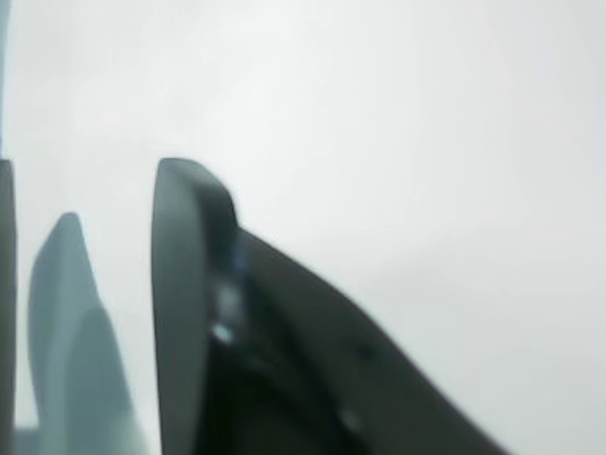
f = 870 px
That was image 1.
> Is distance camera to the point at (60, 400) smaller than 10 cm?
no
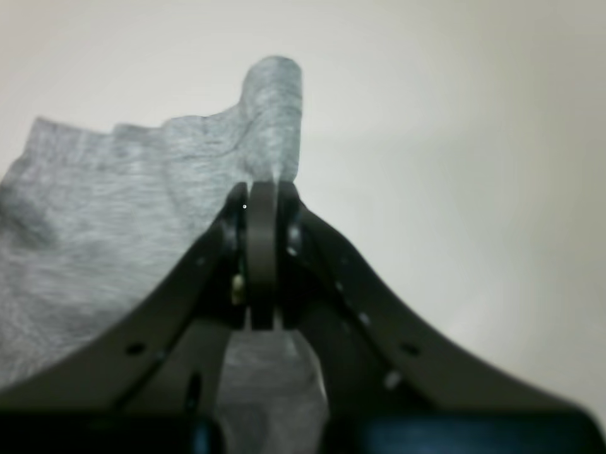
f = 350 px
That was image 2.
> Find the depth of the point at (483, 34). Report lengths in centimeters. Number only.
22.2
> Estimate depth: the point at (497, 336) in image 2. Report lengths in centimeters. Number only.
20.3
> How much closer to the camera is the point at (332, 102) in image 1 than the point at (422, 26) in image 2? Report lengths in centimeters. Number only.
7.1
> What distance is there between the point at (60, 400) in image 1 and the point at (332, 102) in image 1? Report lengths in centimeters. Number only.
6.9
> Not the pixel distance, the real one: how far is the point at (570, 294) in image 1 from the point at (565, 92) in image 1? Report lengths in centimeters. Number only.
3.5
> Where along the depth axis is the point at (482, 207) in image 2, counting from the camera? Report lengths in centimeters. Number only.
20.9
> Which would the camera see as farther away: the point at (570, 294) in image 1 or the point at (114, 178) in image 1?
point at (570, 294) in image 1
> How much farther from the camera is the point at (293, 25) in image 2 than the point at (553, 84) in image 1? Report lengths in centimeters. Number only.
5.4
